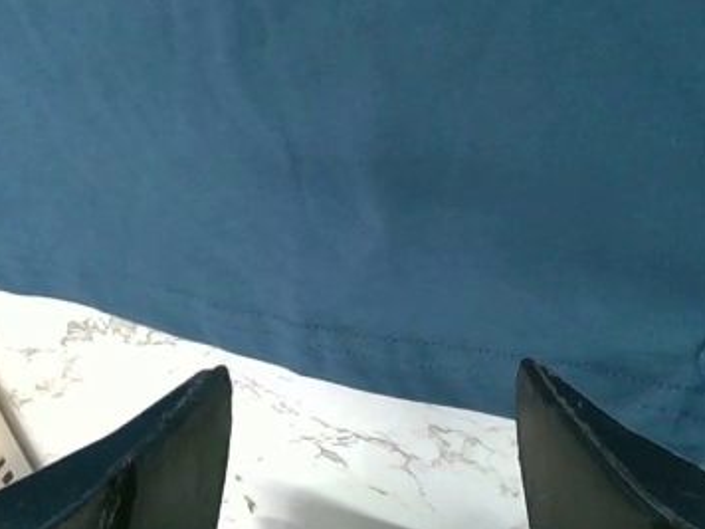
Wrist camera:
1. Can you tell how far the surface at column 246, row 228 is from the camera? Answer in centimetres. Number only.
24.2
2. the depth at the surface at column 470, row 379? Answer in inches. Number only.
8.8
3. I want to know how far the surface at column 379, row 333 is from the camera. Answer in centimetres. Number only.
23.6
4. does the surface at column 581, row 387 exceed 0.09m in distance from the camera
yes
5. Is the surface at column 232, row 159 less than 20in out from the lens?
yes
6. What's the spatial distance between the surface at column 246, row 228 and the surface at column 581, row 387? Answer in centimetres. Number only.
11.0
